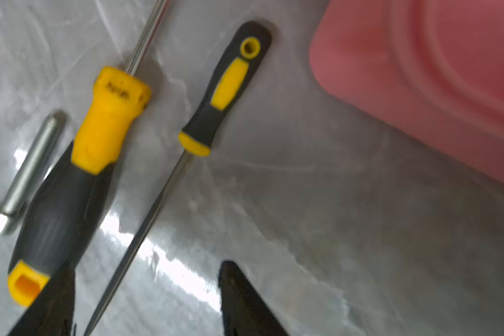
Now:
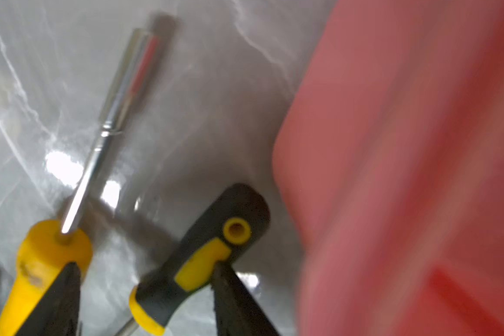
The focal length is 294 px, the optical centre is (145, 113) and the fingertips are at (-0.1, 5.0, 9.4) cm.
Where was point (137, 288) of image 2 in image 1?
[186, 125]
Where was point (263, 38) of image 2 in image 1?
out of view
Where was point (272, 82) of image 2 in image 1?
out of view
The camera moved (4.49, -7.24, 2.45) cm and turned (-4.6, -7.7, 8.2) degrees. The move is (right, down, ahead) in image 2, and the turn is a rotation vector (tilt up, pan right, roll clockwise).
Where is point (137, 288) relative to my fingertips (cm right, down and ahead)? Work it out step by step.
Same point in image 1: (186, 125)
Lens distortion: small
With the camera's turn undone = (186, 125) rotated by (4.6, 7.7, -8.2) degrees = (227, 92)
Parallax in y = 92 - 288 = -196 px
Pixels from centre = 92 - 113 = -21 px
Depth = (focal length * move down - pixels from centre * move ahead) / parallax = (294 * (-7.24) - (-21) * 2.45) / (-196) = (-2128.56 - (-51.45)) / (-196) = -2077.11 / (-196) = 10.6 cm
Right of the camera ~ -0.3 cm
Down from the camera ~ 5.9 cm
From the fingertips = (right, down, depth) - fingertips = (-0.3, 5.9, 10.6) - (-0.1, 5.0, 9.4) = (-0.2, 0.9, 1.2) cm
Would closing now pinch that exact spot? maybe
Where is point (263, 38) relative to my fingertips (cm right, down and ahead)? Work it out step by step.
Same point in image 1: out of view, so can't triangulate
Estimated depth ~ 9.6 cm
Right of the camera ~ 3.9 cm
Down from the camera ~ -2.3 cm
From the fingertips = (right, down, depth) - fingertips = (3.9, -2.3, 9.6) - (-0.1, 5.0, 9.4) = (4.0, -7.3, 0.2) cm
Would closing now pinch that exact spot? no
